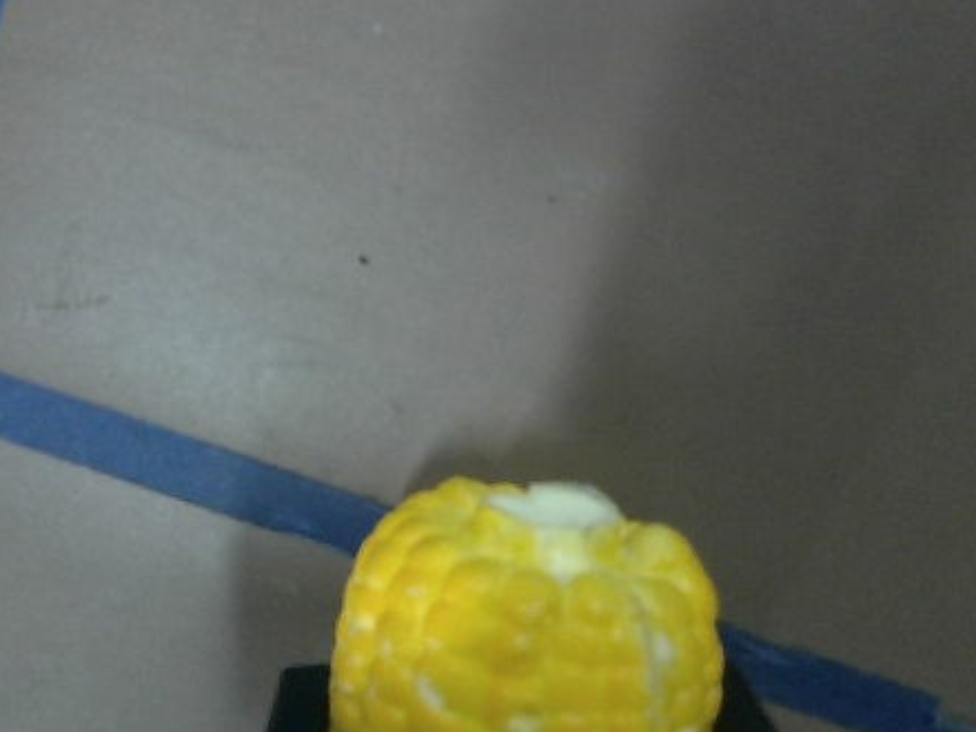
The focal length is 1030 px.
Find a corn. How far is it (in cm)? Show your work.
Location: (524, 668)
Opposite edges: (331, 678), (719, 686)
Size in the image = sqrt((719 - 331)**2 + (686 - 678)**2) = 388 px
Real size ~ 4.8 cm
Distance = focal length * real size / size in the image = 1030 * 4.8 / 388 = 12.7 cm
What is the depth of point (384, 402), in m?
0.159
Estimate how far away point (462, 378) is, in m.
0.159
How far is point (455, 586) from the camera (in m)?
0.123
